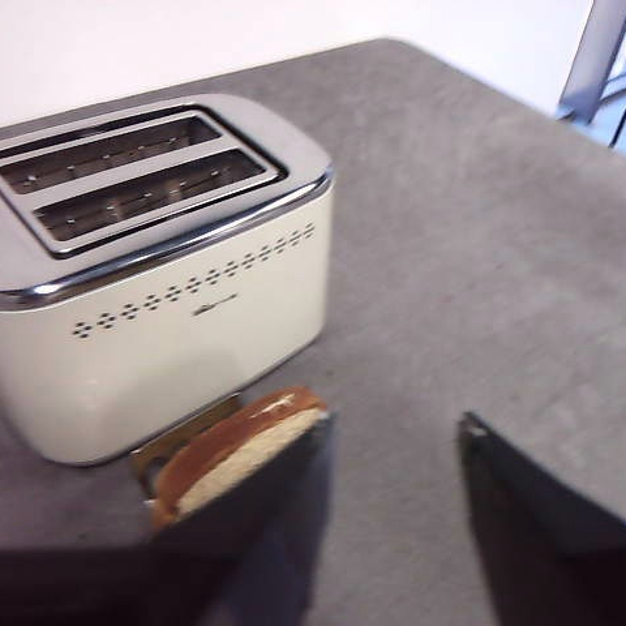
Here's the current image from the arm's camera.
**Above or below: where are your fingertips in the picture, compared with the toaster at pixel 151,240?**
Below

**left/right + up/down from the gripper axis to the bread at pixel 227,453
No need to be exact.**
Left 8 cm, down 9 cm

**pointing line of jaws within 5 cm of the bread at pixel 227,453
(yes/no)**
No

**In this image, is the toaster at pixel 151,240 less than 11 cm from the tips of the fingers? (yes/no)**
No

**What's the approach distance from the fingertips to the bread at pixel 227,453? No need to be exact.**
13 cm

